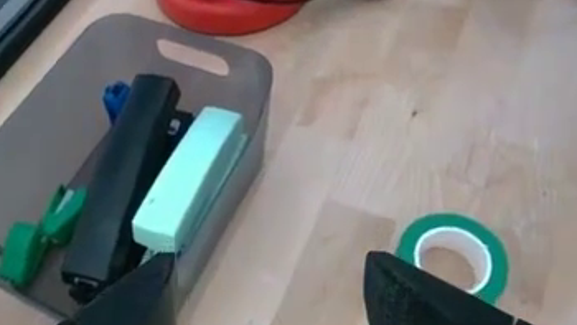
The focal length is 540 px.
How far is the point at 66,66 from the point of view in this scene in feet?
1.13

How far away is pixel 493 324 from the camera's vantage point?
0.250ft

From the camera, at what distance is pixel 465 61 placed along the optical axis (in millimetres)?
441

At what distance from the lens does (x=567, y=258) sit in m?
0.35

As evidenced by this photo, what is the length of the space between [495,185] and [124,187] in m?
0.24

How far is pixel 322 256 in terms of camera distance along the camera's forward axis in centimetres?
34.9

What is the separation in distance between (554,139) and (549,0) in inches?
5.73

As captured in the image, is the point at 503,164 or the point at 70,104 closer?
the point at 70,104

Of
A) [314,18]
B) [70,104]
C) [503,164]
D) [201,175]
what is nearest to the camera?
[201,175]

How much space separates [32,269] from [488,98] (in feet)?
1.14

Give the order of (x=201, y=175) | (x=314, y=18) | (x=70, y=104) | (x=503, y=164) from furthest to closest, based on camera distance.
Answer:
1. (x=314, y=18)
2. (x=503, y=164)
3. (x=70, y=104)
4. (x=201, y=175)

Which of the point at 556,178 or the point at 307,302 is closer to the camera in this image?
the point at 307,302

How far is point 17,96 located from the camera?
16.84 inches

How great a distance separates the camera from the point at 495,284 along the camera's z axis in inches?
12.33

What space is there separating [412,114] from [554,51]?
0.420ft

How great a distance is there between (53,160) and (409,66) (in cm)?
28.0

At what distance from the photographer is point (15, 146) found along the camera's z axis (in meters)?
0.32

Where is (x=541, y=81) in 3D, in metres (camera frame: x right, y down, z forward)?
(0.187, -0.060, 0.428)

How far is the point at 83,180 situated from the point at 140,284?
1.024 ft

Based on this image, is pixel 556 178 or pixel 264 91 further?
pixel 556 178

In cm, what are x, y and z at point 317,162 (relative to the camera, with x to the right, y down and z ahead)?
(1.9, 0.0, 38.9)

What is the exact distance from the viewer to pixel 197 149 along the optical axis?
0.34 metres

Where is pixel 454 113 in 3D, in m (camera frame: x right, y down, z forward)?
(0.120, -0.036, 0.413)
